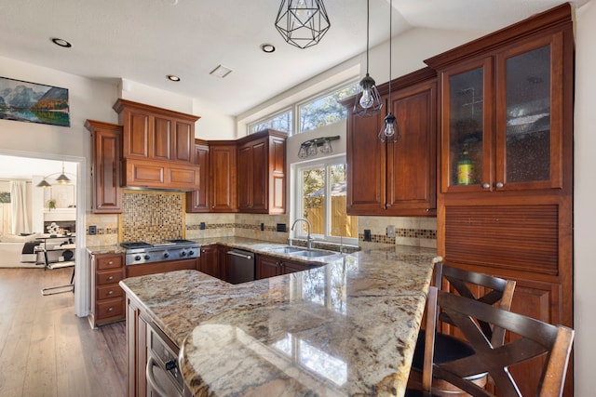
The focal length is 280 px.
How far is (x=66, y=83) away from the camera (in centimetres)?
355

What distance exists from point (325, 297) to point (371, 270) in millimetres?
643

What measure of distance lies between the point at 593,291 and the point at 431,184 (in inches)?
42.1

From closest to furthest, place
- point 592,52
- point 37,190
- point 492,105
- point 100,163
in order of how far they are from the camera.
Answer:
point 592,52 → point 492,105 → point 100,163 → point 37,190

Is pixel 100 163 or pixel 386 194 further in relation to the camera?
pixel 100 163

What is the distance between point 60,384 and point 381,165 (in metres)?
3.21

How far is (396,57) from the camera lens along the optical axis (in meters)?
2.86

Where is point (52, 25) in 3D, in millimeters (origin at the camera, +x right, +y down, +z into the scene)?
(-2257, -1593, 2582)

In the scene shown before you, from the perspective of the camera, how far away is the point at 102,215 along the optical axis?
3.76m

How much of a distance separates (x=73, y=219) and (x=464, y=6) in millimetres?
12127

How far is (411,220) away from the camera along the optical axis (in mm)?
2711

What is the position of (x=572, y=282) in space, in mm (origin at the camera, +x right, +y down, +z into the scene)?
(1482, 453, 1518)

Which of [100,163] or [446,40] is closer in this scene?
[446,40]

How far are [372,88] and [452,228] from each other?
1135mm

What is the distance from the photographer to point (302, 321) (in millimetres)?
880

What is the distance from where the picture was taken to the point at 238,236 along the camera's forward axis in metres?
4.93

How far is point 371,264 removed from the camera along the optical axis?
1866 mm

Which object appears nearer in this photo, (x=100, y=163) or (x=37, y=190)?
(x=100, y=163)

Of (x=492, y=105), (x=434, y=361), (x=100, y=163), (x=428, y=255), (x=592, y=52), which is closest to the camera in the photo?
(x=434, y=361)

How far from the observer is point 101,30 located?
2.65 meters

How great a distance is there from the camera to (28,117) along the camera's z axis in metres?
3.31

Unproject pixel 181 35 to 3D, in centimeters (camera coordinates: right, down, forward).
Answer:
(-115, -160, 275)

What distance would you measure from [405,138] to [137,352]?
2.35 m
